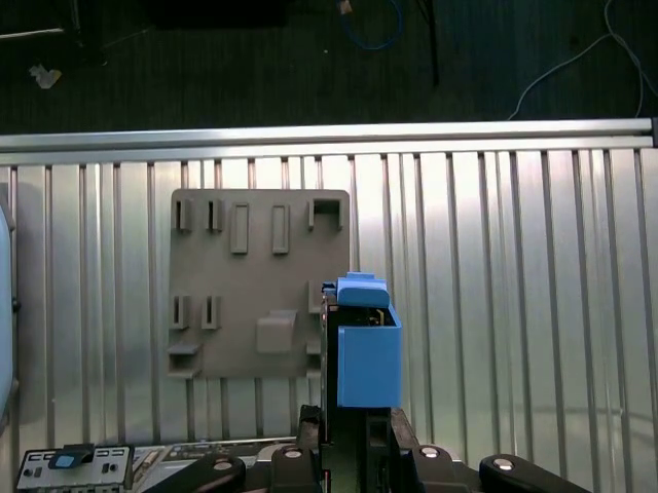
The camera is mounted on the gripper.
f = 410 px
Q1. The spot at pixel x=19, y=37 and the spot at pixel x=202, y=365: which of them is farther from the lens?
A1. the spot at pixel x=19, y=37

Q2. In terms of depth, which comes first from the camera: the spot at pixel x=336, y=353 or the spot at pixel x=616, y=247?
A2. the spot at pixel x=336, y=353

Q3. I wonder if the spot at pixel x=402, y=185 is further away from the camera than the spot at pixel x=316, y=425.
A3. yes

